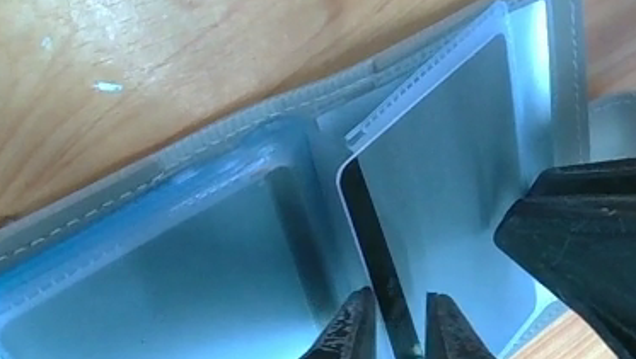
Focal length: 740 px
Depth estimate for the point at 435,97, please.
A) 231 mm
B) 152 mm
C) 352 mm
B) 152 mm

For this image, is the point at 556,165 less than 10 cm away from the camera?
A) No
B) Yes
A) No

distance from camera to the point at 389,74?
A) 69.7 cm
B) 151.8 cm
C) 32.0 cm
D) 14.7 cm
D) 14.7 cm

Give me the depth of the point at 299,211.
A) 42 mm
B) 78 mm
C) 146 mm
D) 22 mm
C) 146 mm

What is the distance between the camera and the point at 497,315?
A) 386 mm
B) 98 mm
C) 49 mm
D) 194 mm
D) 194 mm

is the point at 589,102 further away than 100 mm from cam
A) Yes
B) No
A) Yes

